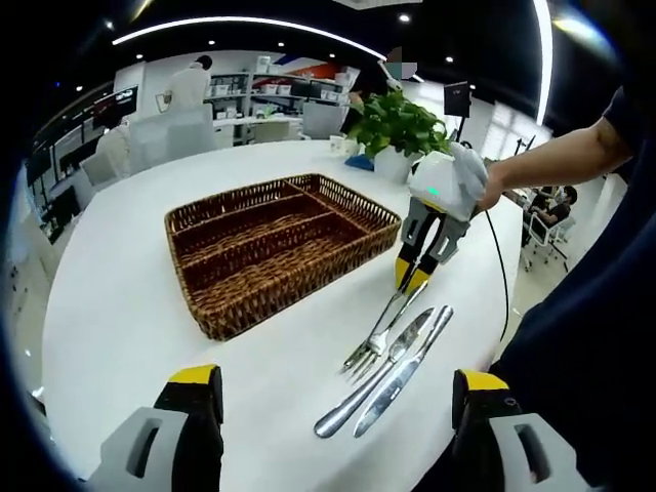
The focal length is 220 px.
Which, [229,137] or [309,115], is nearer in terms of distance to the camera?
[309,115]

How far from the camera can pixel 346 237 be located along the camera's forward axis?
0.354 metres

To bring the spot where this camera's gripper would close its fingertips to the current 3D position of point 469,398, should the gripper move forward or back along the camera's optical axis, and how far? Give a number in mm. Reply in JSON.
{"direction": "back", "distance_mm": 57}

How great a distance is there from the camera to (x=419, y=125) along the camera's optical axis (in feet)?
1.742

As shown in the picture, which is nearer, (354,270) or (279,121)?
(354,270)

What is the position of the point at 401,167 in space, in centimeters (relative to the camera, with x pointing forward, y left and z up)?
(68.9, -21.7, 34.0)

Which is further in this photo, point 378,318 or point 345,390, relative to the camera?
point 378,318

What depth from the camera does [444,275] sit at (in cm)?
35.7

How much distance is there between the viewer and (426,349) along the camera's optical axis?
238mm

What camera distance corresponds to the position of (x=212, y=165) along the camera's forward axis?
1.958 ft

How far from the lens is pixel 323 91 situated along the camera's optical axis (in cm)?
356.2

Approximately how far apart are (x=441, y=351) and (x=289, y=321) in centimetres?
19.2

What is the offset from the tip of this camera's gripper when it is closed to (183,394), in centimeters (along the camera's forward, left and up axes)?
(-6.6, 6.1, -0.2)

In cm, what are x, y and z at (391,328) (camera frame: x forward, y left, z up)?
(25.5, -6.3, -8.0)

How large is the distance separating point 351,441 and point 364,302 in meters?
0.173

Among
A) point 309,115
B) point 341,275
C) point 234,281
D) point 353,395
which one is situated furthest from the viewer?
point 309,115

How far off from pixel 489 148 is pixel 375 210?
5.051 m

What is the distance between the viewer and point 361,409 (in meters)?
0.174

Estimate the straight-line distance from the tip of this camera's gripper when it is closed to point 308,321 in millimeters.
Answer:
123

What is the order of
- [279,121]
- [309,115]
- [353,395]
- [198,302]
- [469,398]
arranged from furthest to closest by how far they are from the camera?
[279,121], [309,115], [198,302], [353,395], [469,398]

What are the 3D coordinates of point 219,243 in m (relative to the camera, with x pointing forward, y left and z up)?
(0.303, 0.189, 0.032)

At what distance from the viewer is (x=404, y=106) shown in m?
0.537

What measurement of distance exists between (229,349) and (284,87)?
4705mm

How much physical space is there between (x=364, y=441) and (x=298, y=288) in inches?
7.16

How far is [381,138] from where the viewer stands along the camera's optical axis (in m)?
0.601

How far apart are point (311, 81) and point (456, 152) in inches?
195.51

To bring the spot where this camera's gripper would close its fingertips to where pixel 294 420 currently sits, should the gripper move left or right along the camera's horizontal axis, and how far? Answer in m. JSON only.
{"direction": "left", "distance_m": 0.038}
